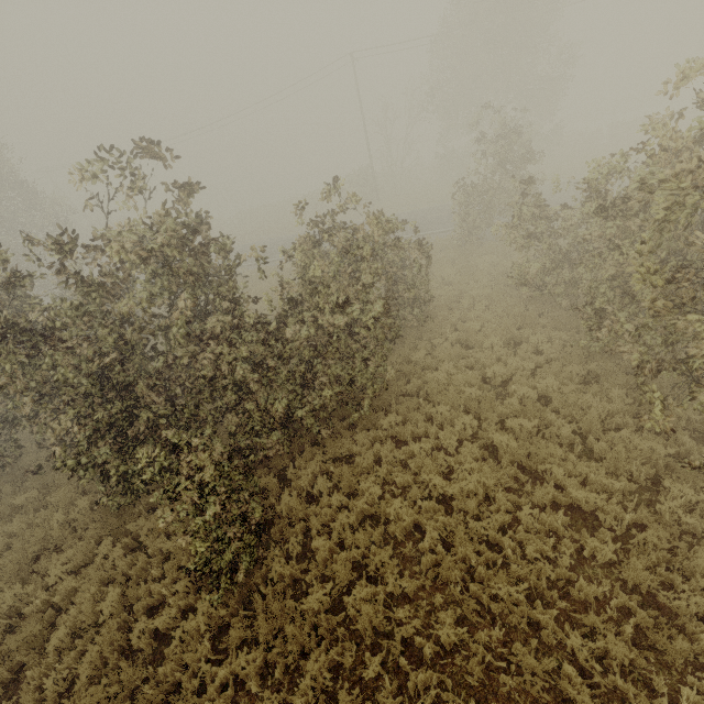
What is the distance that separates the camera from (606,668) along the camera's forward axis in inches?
193

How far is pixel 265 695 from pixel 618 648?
5.17m

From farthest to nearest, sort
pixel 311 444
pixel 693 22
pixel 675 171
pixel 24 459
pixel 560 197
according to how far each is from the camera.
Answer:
pixel 693 22 → pixel 560 197 → pixel 24 459 → pixel 311 444 → pixel 675 171

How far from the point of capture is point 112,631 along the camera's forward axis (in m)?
6.54

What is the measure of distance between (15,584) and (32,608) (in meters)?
1.04

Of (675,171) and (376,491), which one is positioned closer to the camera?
(675,171)

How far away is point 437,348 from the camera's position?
38.6ft

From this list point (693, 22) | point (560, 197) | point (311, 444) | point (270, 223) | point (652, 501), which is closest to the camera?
point (652, 501)

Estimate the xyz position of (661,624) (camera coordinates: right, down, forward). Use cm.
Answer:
(451, 396, 512)

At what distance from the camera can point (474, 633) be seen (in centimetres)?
557

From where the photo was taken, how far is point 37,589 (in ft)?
25.8

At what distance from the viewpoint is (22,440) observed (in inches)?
514

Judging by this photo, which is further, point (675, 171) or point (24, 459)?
point (24, 459)

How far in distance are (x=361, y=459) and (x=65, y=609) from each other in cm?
712

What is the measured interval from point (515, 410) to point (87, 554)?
11105 millimetres

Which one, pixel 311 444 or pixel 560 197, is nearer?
pixel 311 444

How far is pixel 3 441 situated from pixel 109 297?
8.06 metres

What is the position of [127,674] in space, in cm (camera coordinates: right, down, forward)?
(-376, 540, 589)

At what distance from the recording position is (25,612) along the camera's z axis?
7461 millimetres

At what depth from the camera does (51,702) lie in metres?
6.01

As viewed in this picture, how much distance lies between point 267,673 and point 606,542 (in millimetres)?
6165

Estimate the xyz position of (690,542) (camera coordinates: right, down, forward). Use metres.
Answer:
(5.63, 3.18, 5.86)
